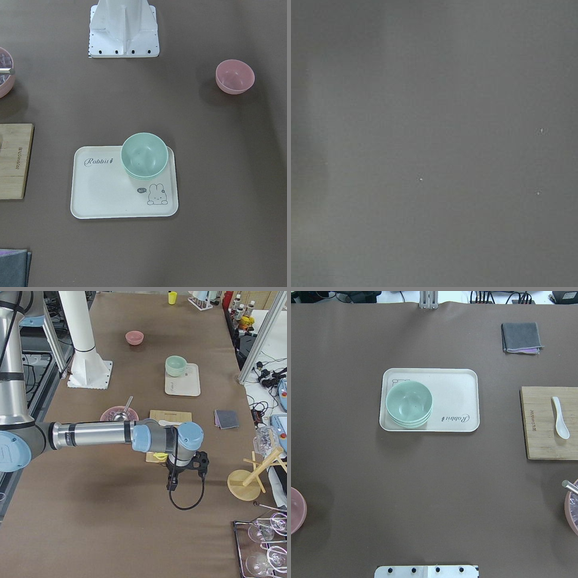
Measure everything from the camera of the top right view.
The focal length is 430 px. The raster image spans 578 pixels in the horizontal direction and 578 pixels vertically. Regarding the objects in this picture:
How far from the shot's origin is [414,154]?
1.120ft

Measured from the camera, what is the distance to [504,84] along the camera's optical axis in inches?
13.43

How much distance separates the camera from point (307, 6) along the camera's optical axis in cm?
35.7

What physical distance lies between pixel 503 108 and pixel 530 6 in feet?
0.28

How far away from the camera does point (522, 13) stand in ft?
1.13

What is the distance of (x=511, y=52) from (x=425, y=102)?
0.256ft

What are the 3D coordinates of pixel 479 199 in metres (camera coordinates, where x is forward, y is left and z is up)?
(0.335, -0.035, -0.044)

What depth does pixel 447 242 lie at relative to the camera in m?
0.33

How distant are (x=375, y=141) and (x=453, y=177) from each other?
69mm

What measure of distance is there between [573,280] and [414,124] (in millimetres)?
169

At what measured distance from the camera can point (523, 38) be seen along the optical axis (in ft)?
1.12

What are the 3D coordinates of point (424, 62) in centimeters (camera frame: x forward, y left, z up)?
(34.7, 0.8, 6.5)

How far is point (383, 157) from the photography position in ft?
1.12

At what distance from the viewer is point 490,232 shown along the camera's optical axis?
33.3cm

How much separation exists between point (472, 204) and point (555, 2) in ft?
0.56

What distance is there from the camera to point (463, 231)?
0.33 metres

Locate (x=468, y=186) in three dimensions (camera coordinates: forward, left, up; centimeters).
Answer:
(33.7, -2.7, -3.3)

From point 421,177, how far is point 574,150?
120 millimetres
